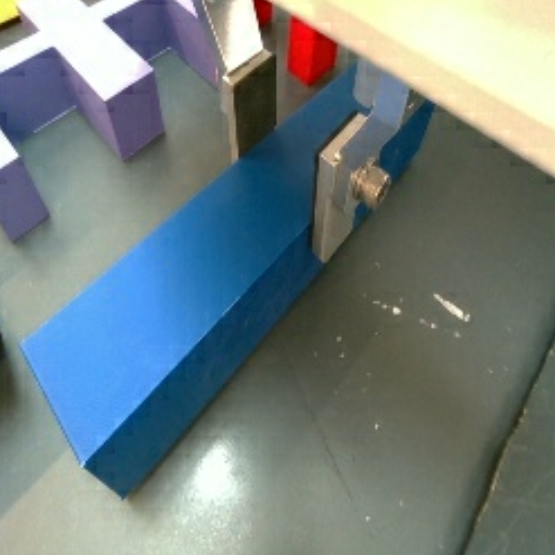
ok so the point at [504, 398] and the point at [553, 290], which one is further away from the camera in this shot the point at [553, 290]
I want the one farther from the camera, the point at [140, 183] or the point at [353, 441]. the point at [140, 183]
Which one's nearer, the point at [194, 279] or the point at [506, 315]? the point at [194, 279]
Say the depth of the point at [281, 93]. approximately 23 cm
